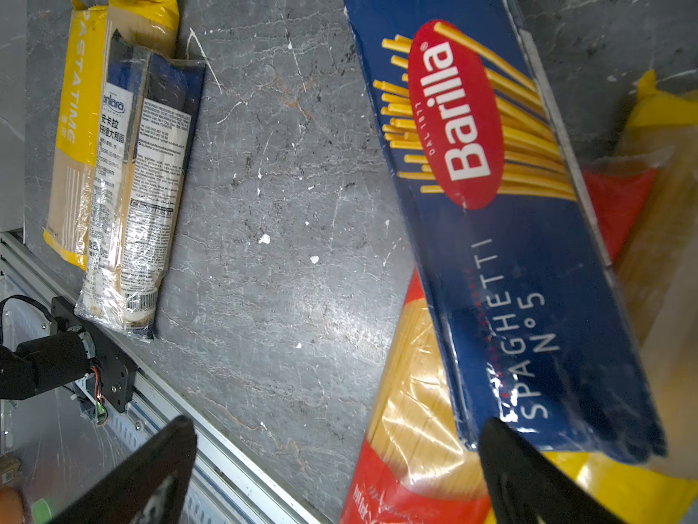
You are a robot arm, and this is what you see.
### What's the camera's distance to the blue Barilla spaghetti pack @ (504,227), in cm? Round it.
12 centimeters

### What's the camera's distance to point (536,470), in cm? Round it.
7 centimeters

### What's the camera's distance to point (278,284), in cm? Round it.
25 centimeters

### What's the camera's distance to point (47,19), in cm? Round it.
37 centimeters

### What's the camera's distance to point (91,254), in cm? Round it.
29 centimeters

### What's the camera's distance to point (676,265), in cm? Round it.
12 centimeters

